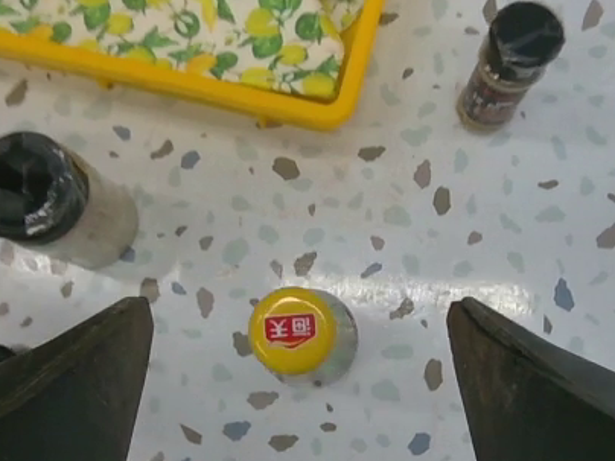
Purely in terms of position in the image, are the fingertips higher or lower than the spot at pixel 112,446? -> higher
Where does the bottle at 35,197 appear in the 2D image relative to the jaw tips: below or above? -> above
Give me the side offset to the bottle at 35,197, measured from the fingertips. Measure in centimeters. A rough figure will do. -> 14 to the left
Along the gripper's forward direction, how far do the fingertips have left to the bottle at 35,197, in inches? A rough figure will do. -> 6
